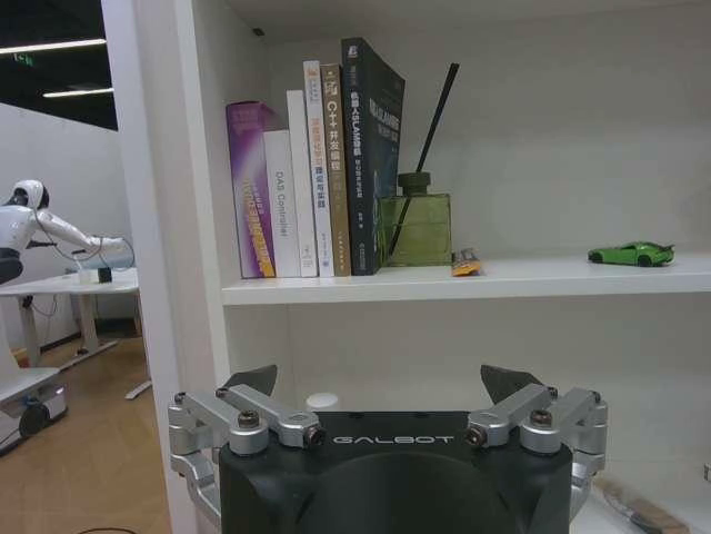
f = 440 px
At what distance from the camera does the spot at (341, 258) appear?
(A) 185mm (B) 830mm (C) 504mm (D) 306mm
C
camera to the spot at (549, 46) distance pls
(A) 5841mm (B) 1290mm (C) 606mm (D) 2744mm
C
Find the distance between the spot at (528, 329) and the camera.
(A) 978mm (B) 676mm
B
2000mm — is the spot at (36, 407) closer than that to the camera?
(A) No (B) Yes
A
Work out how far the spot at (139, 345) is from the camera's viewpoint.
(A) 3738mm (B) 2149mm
A
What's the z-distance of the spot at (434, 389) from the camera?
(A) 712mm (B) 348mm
A
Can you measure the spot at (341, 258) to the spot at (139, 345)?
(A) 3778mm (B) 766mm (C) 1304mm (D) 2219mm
A
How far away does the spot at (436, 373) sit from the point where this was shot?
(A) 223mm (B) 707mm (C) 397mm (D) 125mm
B
